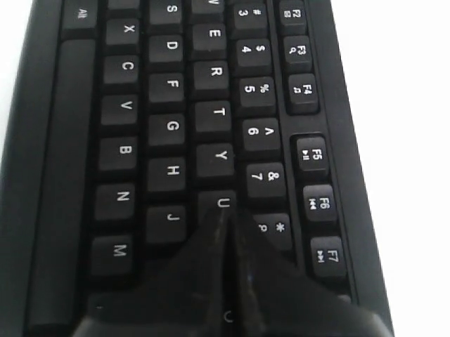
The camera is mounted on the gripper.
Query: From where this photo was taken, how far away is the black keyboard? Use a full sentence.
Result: Measured from the camera, the black keyboard is 14.0 cm away.
